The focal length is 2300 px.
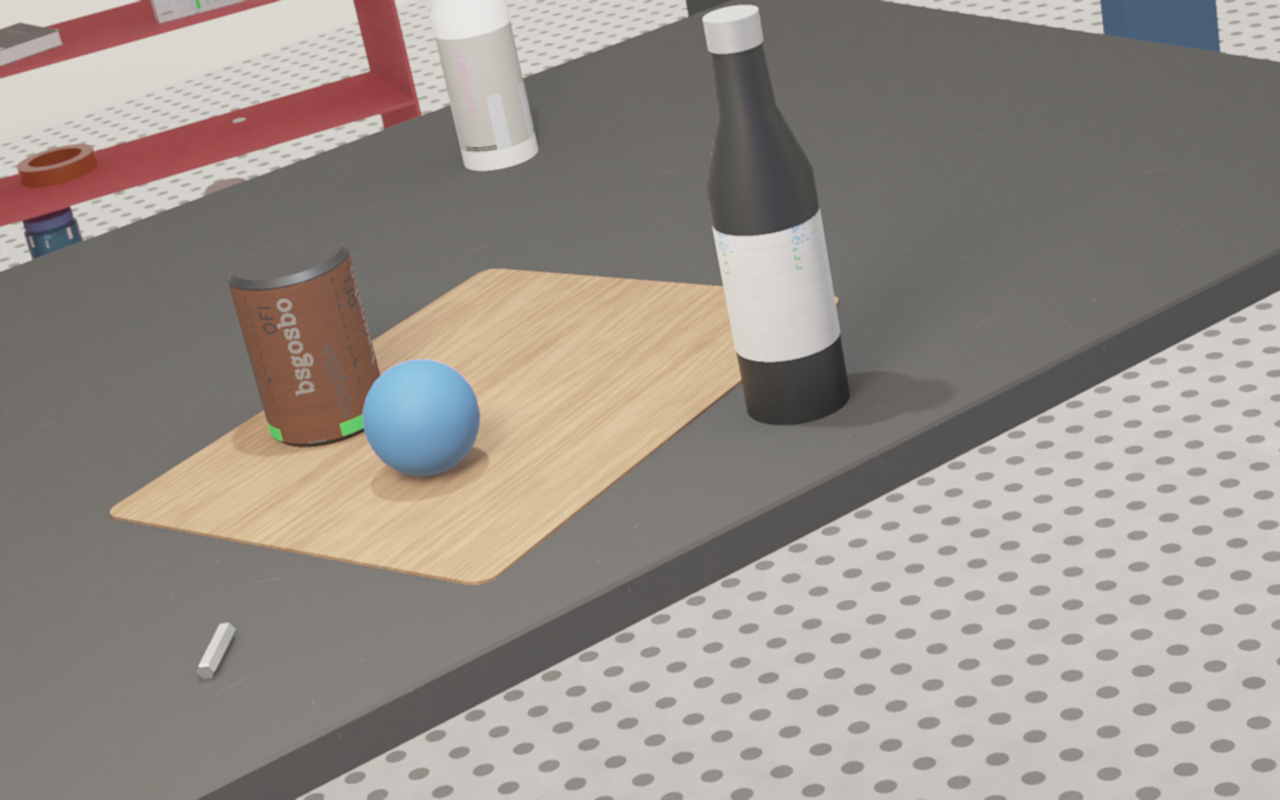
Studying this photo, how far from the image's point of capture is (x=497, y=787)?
265.5cm

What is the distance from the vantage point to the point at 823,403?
1293mm

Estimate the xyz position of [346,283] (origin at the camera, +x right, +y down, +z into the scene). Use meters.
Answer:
(-0.174, -0.069, 1.365)

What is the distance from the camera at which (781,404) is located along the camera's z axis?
129.1 cm

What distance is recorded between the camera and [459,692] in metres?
1.125

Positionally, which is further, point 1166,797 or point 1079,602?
point 1079,602

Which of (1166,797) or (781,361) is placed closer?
(781,361)

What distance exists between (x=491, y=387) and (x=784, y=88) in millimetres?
565

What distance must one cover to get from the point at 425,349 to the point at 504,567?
332 mm

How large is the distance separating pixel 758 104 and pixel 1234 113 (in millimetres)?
531

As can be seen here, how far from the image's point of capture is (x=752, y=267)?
1.259 meters

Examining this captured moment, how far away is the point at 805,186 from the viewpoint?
4.101ft

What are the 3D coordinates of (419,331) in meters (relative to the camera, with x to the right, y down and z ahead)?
(-0.147, -0.046, 1.531)

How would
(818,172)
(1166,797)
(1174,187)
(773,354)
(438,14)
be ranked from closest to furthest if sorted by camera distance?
(773,354) → (1174,187) → (818,172) → (438,14) → (1166,797)

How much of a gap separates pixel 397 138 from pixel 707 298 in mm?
559

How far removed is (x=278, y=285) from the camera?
134.2cm

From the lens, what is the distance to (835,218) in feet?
5.199
